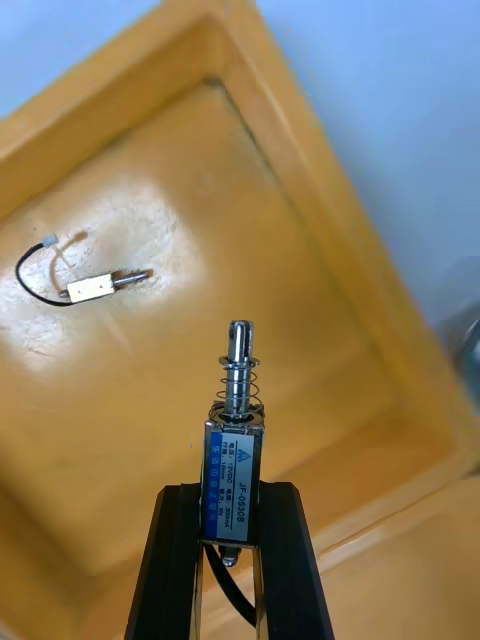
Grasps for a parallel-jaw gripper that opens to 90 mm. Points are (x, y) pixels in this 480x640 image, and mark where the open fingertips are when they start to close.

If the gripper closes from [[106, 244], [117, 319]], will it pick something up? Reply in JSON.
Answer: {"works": true}

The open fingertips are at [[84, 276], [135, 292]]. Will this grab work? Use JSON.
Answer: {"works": false, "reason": "finger_hits_object"}

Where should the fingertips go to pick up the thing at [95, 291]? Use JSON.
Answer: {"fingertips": [[103, 257], [118, 306]]}

